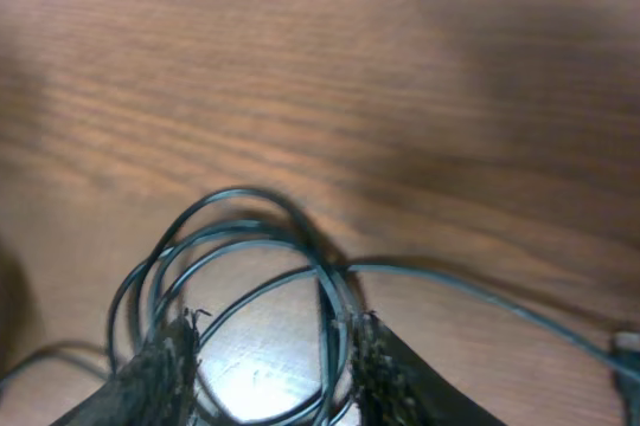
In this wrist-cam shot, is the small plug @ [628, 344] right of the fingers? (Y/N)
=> Y.
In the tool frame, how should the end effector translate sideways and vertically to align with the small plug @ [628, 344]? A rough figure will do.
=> 0.17 m to the right, 0.06 m down.
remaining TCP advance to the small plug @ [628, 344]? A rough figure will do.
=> 0.06 m.
